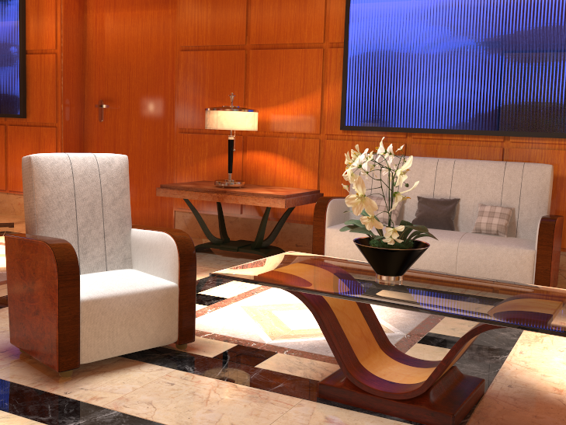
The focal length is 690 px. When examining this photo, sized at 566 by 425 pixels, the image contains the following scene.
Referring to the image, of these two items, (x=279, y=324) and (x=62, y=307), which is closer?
(x=62, y=307)

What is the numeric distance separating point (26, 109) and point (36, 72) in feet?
1.46

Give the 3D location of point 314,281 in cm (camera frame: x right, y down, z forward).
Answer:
(13, 29, 291)

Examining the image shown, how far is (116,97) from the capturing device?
7.66m

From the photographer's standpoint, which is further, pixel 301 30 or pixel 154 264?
pixel 301 30

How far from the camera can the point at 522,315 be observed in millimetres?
2488

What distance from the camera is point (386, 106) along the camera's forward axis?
5.80 meters

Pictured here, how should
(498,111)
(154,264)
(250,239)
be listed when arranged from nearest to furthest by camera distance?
(154,264)
(498,111)
(250,239)

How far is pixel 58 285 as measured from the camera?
2950 mm

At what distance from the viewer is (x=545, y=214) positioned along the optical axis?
506 centimetres

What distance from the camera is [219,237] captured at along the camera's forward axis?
681 centimetres

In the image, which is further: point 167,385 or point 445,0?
point 445,0

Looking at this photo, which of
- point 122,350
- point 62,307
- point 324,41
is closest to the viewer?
point 62,307

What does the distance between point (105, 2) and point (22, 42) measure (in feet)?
3.40

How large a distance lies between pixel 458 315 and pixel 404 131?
346 centimetres

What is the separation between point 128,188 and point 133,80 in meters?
4.16

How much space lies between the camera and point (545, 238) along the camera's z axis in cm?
464

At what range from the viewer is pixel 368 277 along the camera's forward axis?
9.93ft

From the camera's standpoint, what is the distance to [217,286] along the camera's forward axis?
4.88 metres

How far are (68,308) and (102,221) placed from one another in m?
0.65

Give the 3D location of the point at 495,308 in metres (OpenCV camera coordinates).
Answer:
(0.80, 0.36, 2.58)

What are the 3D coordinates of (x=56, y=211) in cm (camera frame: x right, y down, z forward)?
(-110, 0, 336)

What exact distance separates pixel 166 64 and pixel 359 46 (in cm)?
239
